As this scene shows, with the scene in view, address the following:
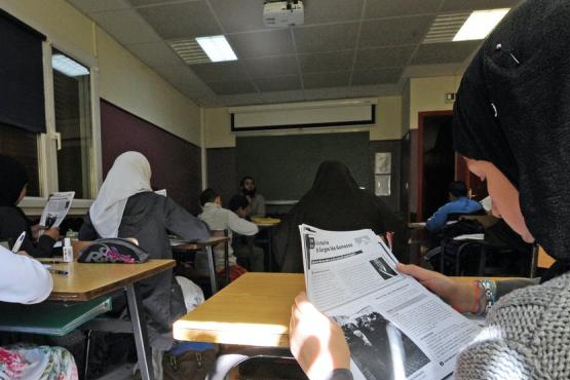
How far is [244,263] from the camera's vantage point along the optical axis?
189 inches

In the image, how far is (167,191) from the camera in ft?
19.5

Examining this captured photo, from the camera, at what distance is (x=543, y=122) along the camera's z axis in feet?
1.31

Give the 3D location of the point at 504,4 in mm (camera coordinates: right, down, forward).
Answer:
(1988, -1663, 4250)

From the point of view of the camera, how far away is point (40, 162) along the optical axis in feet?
10.6

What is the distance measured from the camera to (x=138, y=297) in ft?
4.86

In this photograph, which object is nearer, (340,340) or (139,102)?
(340,340)

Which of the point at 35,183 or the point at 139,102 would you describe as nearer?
the point at 35,183

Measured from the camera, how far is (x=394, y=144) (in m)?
7.21

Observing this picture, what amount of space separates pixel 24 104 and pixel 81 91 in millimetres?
961

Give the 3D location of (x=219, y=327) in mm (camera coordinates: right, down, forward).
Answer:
(-121, 250, 734)

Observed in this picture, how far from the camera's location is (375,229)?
2.24 m

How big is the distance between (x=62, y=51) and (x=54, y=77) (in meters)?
0.22

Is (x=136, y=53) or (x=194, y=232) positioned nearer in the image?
(x=194, y=232)

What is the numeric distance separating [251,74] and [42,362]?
5.20 m

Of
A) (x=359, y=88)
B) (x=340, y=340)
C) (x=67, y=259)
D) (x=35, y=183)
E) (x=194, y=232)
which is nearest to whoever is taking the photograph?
(x=340, y=340)

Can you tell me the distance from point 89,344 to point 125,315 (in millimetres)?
287

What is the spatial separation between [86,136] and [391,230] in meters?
3.03

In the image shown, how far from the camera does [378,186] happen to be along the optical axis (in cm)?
729

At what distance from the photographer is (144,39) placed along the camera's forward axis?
457 centimetres

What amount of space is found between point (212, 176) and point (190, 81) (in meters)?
2.07

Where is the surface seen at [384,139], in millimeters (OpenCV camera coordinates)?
(1613, -797, 7257)

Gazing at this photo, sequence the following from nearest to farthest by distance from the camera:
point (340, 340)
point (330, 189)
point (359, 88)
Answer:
point (340, 340), point (330, 189), point (359, 88)
